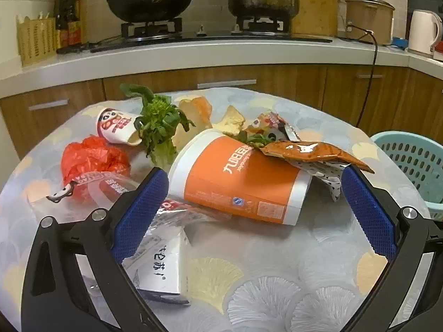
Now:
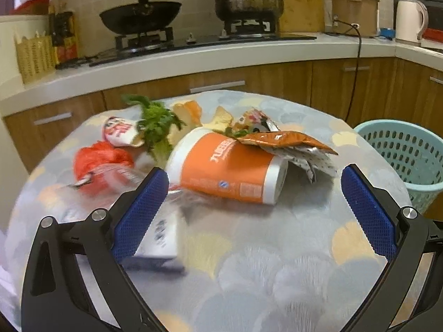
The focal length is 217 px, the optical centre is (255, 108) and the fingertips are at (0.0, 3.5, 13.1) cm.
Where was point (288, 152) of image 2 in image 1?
[316, 167]
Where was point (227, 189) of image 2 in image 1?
[241, 207]
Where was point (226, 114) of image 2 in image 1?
[237, 114]
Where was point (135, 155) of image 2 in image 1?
[132, 156]
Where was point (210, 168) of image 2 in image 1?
[223, 180]
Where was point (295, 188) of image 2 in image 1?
[316, 206]
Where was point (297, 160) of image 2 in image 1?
[327, 178]
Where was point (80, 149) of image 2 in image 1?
[70, 145]
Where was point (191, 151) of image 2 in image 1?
[199, 158]
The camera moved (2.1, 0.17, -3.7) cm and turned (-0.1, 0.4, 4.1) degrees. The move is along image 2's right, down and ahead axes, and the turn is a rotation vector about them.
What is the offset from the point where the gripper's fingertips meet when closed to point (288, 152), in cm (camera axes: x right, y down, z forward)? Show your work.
Match in image 1: (316, 167)
Lens distortion: too large to triangulate
Estimated depth ≈ 20.3 cm
Right of the camera = (x - centre x) * depth / focal length = (288 - 255) * 20.3 / 217 = 3.1 cm
Down from the camera = (y - centre y) * depth / focal length = (152 - 108) * 20.3 / 217 = 4.1 cm
From the fingertips = (right, down, depth) - fingertips = (3.1, 4.1, 20.3) - (0.0, 3.5, 13.1) = (3.1, 0.6, 7.2) cm
Between the fingers? no
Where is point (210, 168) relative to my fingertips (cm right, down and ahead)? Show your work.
Match in image 1: (223, 180)
Lens distortion: small
With the camera's turn undone = (223, 180) rotated by (0.1, -0.4, -4.1) degrees = (227, 182)
Parallax in x = 227 - 210 = 17 px
Pixels from centre = 227 - 255 = -28 px
Depth = (focal length * move right - pixels from centre * move ahead) / parallax = (217 * 2.1 - (-28) * (-3.7)) / 17 = (455.7 - 103.6) / 17 = 352.1 / 17 = 20.7 cm
Right of the camera ≈ -4.4 cm
Down from the camera ≈ 6.0 cm
From the fingertips = (right, down, depth) - fingertips = (-4.4, 6.0, 20.7) - (0.0, 3.5, 13.1) = (-4.4, 2.5, 7.6) cm
Between the fingers? no
